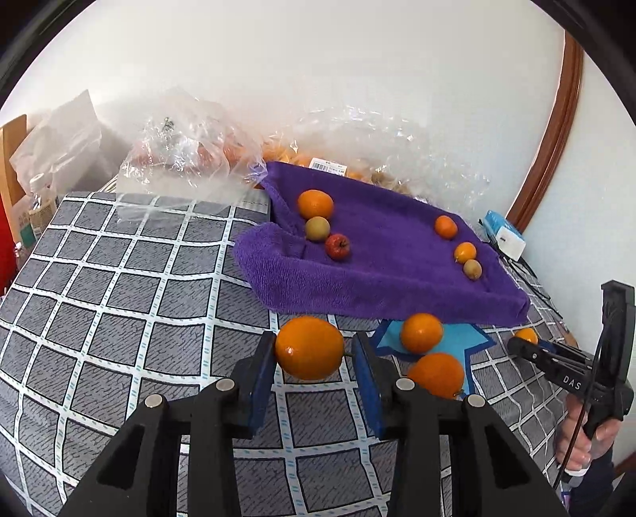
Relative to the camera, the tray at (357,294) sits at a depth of 167 millimetres.
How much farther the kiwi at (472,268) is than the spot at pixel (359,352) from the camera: 169 millimetres.
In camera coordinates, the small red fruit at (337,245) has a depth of 210 millimetres.
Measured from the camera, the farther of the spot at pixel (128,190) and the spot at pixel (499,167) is the spot at pixel (499,167).
